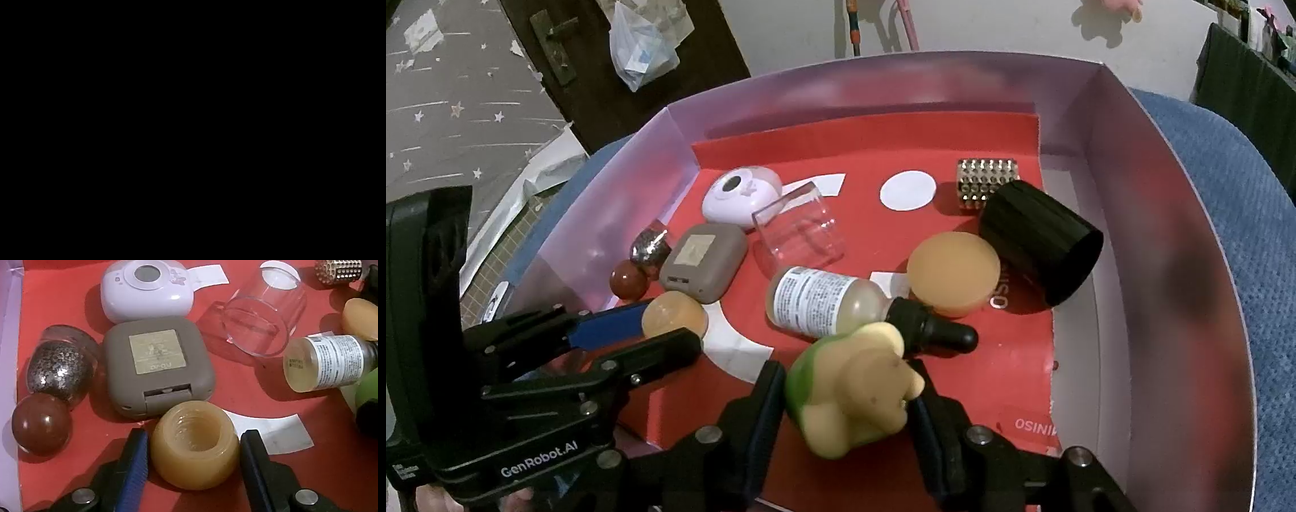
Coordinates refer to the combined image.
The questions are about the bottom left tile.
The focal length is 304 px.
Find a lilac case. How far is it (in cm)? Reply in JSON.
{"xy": [146, 288], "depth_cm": 14.9}
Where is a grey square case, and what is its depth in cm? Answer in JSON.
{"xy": [157, 365], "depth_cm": 13.0}
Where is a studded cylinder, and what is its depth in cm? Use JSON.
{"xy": [338, 266], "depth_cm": 19.4}
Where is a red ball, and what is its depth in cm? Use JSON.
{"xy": [42, 424], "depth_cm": 10.3}
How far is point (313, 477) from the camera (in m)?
0.125
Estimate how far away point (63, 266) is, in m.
0.181
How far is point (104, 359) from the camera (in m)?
0.135
